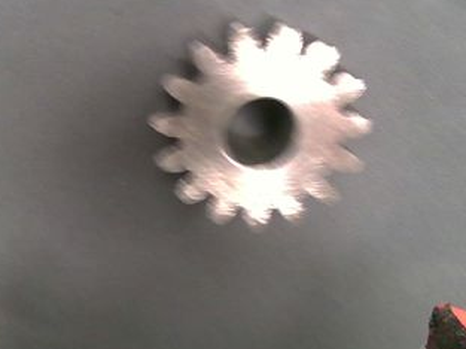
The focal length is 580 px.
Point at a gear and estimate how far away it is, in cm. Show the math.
Position in the image: (261, 127)
Edge pixels: (151, 125), (369, 125)
Apparent size = 369 - 151 = 218 px
Real size ≈ 4.2 cm
Distance = focal length * real size / apparent size = 580 * 4.2 / 218 = 11.2 cm
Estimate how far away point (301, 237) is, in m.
0.14
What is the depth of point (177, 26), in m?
0.12
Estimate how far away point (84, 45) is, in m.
0.13
